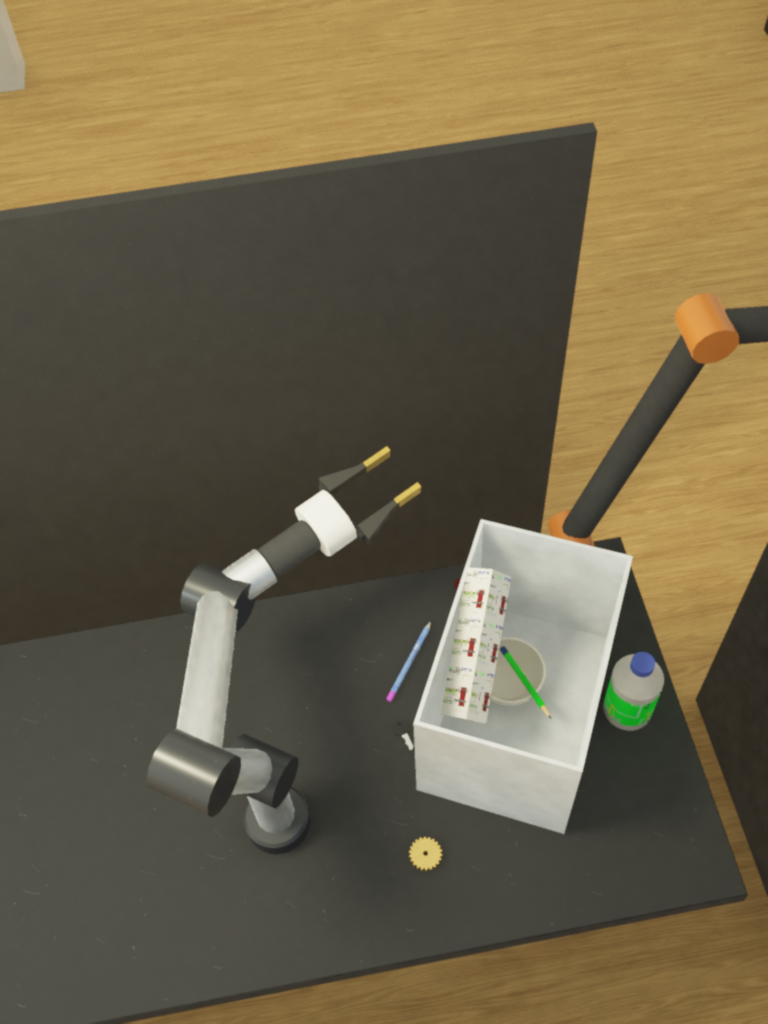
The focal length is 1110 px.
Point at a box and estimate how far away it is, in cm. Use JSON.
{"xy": [476, 645], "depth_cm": 137.4}
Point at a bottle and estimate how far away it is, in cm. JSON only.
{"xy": [633, 691], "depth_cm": 143.2}
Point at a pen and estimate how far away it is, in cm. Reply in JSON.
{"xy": [408, 662], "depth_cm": 157.8}
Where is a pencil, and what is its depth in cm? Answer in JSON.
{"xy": [524, 680], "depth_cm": 151.3}
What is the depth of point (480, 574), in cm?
139.9
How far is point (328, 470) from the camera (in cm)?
202.5
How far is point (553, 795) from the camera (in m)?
1.344
